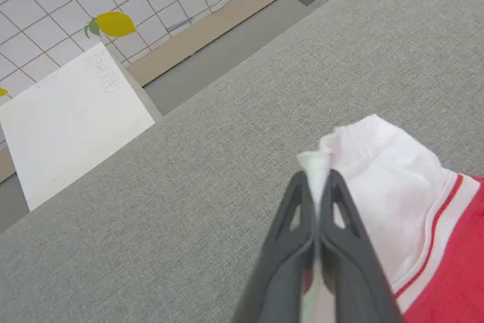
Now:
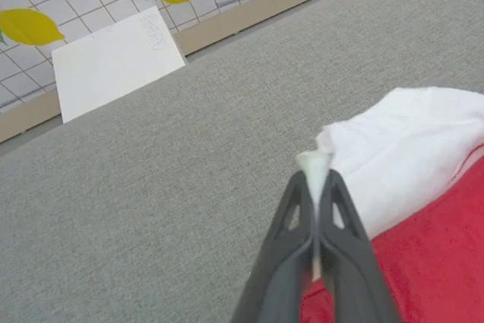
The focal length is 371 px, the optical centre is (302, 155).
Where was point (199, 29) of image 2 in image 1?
[152, 58]
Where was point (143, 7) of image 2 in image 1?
[88, 46]
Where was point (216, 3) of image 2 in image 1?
[165, 28]
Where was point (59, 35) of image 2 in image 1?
[1, 91]
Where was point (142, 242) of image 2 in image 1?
out of view
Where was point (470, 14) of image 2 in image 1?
[441, 47]
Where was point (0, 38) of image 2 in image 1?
out of view
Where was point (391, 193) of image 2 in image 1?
out of view
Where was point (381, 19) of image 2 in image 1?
[346, 62]
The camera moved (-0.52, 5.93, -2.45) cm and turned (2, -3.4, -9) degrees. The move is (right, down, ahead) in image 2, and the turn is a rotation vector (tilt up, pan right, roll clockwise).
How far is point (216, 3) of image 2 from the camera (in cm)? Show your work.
In image 1: (165, 28)
Lens distortion: small
Without the rotation = (165, 28) rotated by (-2, 3.4, 9) degrees = (211, 27)
Disparity in y = 27 - 3 = 24 px
Pixels from centre = 27 - 155 = -128 px
Depth = (focal length * move down - pixels from centre * move ahead) / disparity = (371 * 5.93 - (-128) * (-2.45)) / 24 = (2200.03 - 313.6) / 24 = 1886.43 / 24 = 78.6 cm
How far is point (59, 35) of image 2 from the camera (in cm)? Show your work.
In image 1: (1, 91)
Lens distortion: too large to triangulate
Estimated depth ~ 69.7 cm
